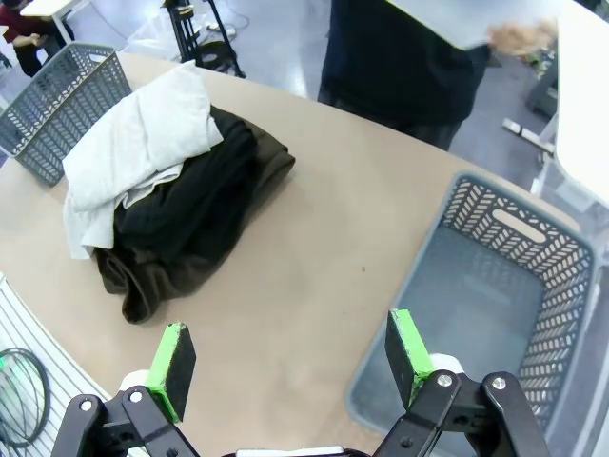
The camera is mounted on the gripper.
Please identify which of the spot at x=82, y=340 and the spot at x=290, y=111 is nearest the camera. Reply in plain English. That's the spot at x=82, y=340.
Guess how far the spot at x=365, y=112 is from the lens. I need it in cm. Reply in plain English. It's 70.7 cm away.
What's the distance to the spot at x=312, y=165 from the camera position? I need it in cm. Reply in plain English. About 54.4 cm from the camera.
